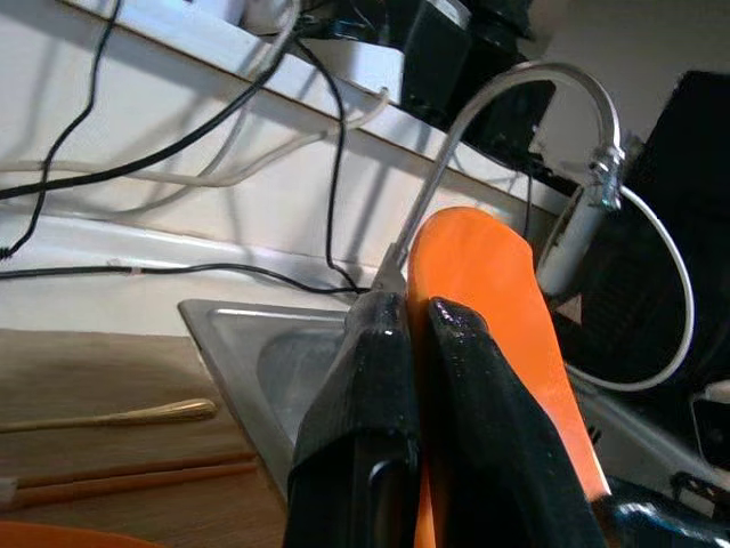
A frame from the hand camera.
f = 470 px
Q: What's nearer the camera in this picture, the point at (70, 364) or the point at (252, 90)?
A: the point at (70, 364)
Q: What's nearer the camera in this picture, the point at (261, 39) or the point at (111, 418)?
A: the point at (111, 418)
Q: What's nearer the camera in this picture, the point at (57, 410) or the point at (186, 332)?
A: the point at (57, 410)
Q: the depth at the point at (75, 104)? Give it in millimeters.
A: around 368 millimeters
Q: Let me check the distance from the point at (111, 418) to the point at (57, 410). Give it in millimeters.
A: around 28 millimeters
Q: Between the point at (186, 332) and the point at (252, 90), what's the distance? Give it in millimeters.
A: around 207 millimeters
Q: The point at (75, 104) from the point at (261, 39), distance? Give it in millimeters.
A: around 172 millimeters
